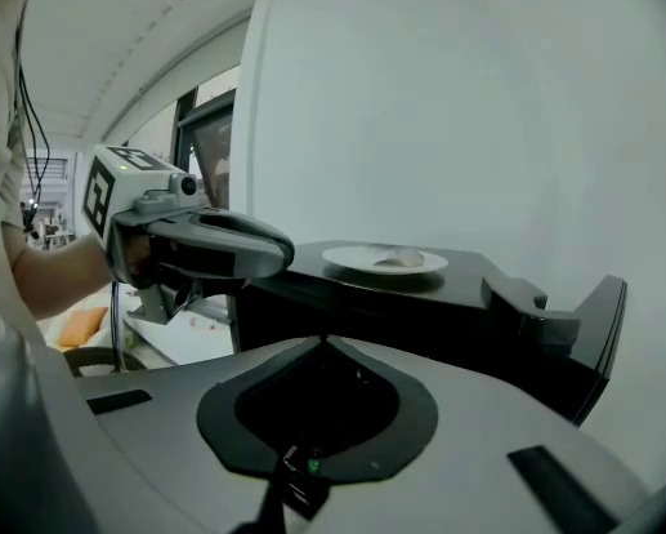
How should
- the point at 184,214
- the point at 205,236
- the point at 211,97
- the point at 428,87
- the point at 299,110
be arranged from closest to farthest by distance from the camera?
the point at 205,236, the point at 184,214, the point at 428,87, the point at 299,110, the point at 211,97

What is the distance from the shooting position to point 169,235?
0.102m

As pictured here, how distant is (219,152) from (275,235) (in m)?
1.399

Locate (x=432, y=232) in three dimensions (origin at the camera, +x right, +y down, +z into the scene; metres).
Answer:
(0.278, -0.091, 0.508)

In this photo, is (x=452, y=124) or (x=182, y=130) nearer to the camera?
(x=452, y=124)

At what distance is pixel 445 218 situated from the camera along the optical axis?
487 millimetres

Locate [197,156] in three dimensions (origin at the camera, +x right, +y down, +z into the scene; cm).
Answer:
(-102.5, -81.3, 113.7)

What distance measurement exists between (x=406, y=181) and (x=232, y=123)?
0.718 metres

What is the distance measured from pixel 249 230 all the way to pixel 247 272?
0.172 feet

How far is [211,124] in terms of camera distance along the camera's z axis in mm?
1027

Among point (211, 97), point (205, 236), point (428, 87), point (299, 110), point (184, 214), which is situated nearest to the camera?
point (205, 236)

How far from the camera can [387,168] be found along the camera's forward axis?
0.506 m

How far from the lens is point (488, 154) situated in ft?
1.311

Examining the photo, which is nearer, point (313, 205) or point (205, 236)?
point (205, 236)

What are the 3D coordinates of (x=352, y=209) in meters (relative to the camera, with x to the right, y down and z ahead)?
(0.059, -0.172, 0.567)

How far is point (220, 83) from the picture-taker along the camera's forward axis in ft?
2.861

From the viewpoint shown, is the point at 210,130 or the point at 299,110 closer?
the point at 299,110

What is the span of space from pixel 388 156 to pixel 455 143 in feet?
0.639

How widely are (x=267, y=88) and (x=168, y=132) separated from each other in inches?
52.18

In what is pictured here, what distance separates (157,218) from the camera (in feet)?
0.356

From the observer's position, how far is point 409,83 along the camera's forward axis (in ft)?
1.357

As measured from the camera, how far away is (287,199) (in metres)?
0.628

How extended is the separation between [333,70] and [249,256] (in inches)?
29.15
